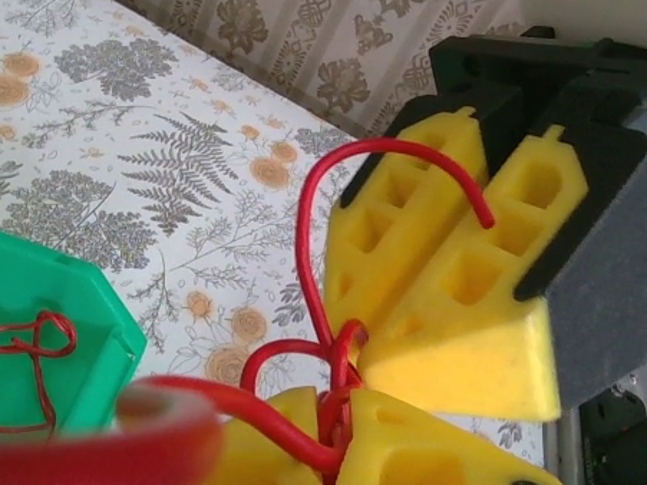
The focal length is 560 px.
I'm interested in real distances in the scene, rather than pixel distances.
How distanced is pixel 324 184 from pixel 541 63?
0.427 meters

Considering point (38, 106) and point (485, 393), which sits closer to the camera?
point (485, 393)

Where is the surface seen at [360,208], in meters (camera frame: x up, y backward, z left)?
(0.008, -0.136, -0.009)

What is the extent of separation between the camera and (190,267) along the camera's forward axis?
42.2 cm

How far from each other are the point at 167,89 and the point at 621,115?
1.652ft

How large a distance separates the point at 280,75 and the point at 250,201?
9.90 inches

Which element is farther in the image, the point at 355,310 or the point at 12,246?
the point at 12,246

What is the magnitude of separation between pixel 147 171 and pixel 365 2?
30.8 centimetres

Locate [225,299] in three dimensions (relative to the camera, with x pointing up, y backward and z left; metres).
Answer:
(-0.042, -0.417, 0.072)

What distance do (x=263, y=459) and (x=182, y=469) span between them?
1.0cm

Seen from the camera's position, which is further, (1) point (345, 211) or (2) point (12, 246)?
(2) point (12, 246)

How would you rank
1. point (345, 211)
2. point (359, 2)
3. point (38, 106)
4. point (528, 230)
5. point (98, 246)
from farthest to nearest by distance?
1. point (359, 2)
2. point (38, 106)
3. point (98, 246)
4. point (345, 211)
5. point (528, 230)

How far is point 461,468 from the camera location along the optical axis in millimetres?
72

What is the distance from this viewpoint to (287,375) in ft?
1.305

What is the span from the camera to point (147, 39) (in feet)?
1.927

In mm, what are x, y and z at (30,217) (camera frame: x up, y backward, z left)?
(18, -389, 206)

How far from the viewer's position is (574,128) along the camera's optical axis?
0.372ft

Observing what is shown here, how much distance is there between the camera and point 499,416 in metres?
0.112

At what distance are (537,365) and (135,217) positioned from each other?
0.378 meters

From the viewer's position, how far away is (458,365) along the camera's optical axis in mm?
106

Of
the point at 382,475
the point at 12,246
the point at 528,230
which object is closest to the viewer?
the point at 382,475

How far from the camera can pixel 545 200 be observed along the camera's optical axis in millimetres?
115

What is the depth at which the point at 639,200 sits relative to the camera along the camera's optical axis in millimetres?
104
